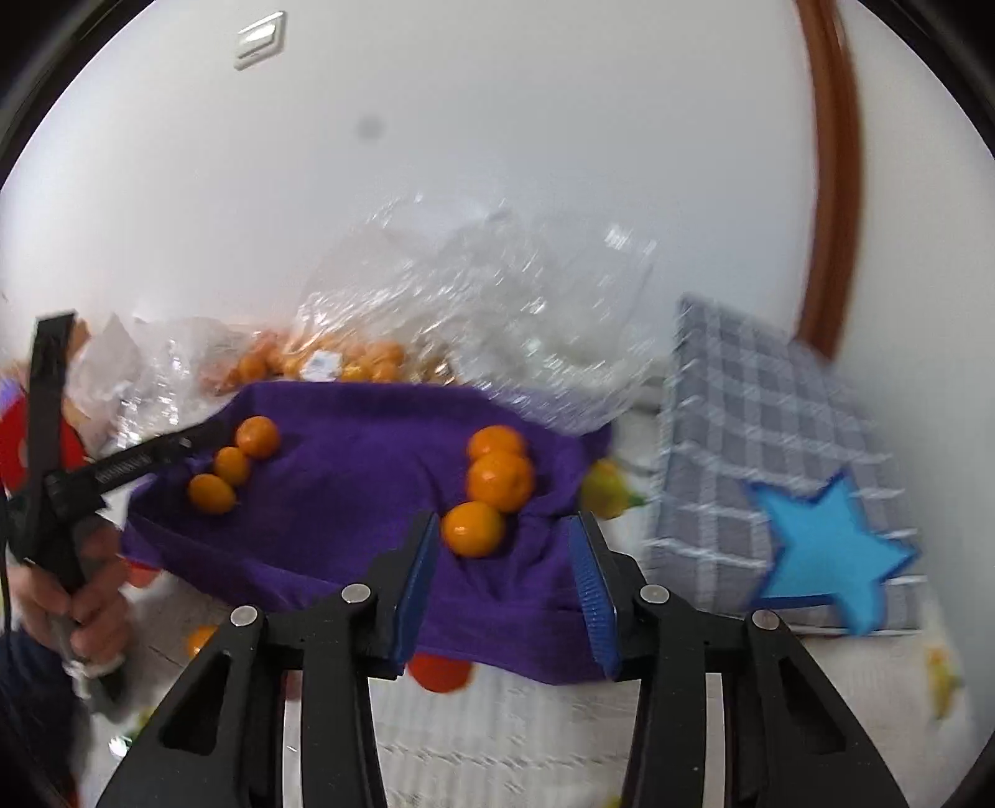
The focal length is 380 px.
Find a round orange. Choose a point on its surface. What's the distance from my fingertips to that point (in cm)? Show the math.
Where the fingertips would meet: pixel (508, 528), depth ≈ 12.9 cm
Round orange: pixel (502, 478), depth ≈ 23.3 cm
Forward = object depth - fingertip depth = 23.3 - 12.9 = 10.4 cm
Right of the fingertips ≈ -0.2 cm
Down from the fingertips ≈ -0.3 cm
Distance = sqrt(forward^2 + right^2 + down^2) = sqrt(10.4^2 + (-0.2)^2 + (-0.3)^2) = 10.4 cm
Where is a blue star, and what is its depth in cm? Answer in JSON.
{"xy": [809, 554], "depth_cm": 17.9}
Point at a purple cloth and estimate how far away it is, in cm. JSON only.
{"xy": [367, 455], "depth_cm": 30.0}
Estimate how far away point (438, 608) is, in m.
0.16
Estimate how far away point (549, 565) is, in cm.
20.0
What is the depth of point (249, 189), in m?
0.38
